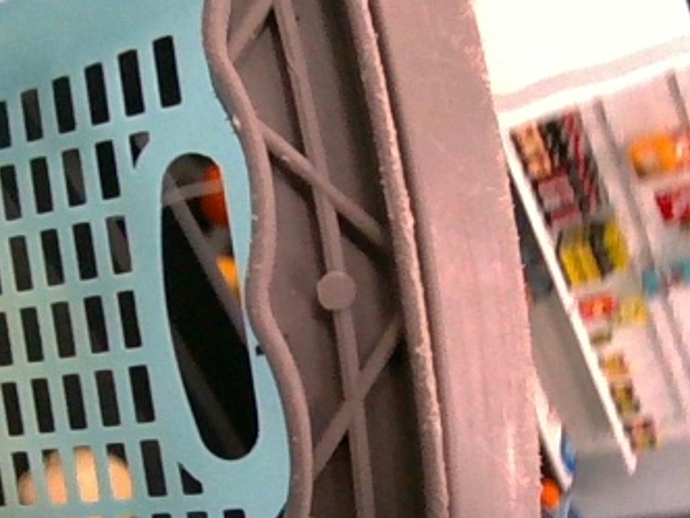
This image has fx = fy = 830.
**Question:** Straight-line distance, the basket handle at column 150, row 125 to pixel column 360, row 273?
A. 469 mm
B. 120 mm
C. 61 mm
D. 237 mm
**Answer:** D

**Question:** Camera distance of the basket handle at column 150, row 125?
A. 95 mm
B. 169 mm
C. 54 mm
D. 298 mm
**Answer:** D

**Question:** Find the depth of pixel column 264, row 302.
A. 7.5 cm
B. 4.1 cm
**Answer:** A

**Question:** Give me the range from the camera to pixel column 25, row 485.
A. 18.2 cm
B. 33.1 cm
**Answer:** B

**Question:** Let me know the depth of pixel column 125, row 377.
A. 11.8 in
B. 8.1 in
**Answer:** A

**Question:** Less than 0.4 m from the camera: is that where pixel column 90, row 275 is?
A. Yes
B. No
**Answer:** A

